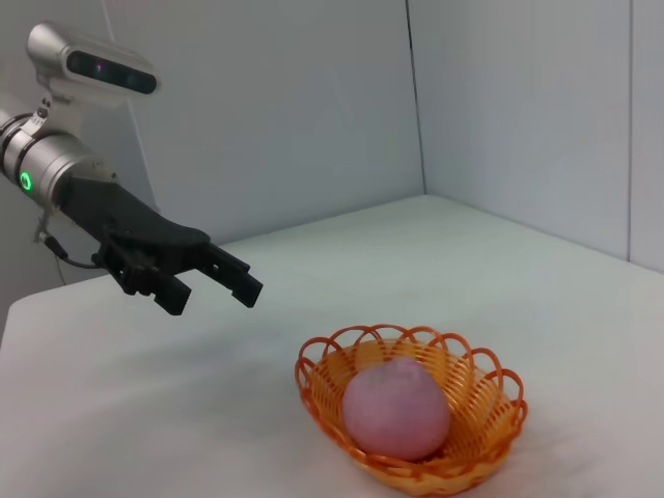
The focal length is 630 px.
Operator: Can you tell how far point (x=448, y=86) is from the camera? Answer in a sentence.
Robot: Measured from the camera, point (x=448, y=86) is 88.5 cm away.
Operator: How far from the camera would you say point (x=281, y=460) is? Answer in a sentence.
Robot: The camera sees point (x=281, y=460) at a depth of 43.6 cm.
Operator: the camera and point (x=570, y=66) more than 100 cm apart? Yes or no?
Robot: No.
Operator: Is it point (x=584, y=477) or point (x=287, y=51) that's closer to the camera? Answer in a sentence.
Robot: Weighing point (x=584, y=477) against point (x=287, y=51) for camera distance, the nearer is point (x=584, y=477).
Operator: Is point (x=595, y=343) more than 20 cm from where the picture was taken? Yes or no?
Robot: Yes.
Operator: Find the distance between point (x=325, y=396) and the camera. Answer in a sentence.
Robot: Point (x=325, y=396) appears at a camera distance of 46.2 cm.
